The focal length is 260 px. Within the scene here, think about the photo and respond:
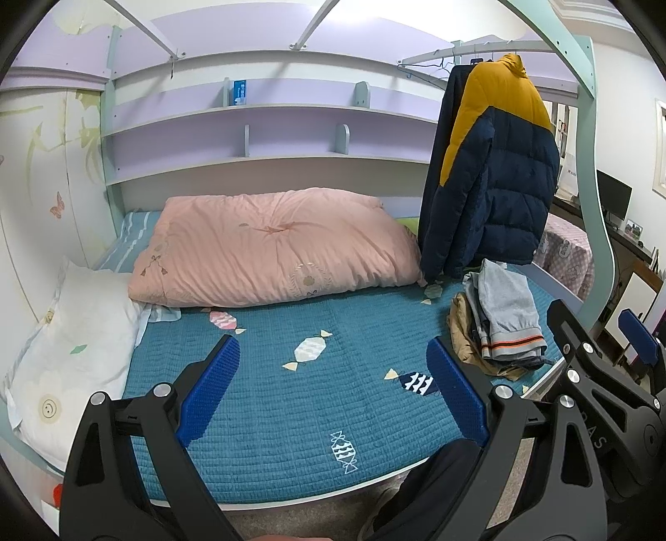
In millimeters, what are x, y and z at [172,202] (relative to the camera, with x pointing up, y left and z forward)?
(245, 579, 795)

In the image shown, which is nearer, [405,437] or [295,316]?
[405,437]

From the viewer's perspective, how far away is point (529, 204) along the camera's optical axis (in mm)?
576

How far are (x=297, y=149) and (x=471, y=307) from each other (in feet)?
2.869

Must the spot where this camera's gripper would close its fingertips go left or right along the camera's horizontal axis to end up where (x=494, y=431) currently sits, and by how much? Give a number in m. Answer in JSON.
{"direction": "right", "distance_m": 0.051}

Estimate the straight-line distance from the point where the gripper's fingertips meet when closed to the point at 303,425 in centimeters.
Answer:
37.1

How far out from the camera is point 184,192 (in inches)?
38.40

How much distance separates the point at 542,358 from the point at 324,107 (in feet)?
3.505

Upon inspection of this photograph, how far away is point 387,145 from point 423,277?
2.250ft

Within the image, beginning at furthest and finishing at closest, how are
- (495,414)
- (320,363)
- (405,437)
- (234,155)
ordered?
(234,155), (320,363), (405,437), (495,414)

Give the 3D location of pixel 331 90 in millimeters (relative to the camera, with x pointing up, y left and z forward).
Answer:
(716, -5, 850)

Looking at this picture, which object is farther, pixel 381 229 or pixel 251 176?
pixel 251 176

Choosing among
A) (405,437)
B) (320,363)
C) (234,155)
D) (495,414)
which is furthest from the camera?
(234,155)

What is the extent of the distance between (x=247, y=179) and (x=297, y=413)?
93.3 cm

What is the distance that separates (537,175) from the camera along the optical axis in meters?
0.533

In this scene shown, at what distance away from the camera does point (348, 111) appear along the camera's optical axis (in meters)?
0.934

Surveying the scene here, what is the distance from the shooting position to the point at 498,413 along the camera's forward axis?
63mm

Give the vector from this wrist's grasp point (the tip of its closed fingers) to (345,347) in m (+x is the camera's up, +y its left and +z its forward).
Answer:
(-0.144, -0.036, 0.440)

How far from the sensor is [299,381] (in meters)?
0.488

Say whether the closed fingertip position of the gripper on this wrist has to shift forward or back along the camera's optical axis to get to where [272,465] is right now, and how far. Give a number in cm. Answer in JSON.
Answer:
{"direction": "forward", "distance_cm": 19.7}

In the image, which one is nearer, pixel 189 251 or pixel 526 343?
pixel 526 343

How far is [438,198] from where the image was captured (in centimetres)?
55.7

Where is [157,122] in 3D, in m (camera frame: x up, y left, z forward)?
(0.594, 0.697, 0.742)

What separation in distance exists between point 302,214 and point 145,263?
0.488 metres

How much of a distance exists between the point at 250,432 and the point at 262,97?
1046mm

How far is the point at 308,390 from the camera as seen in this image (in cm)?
46.8

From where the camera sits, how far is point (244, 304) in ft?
2.119
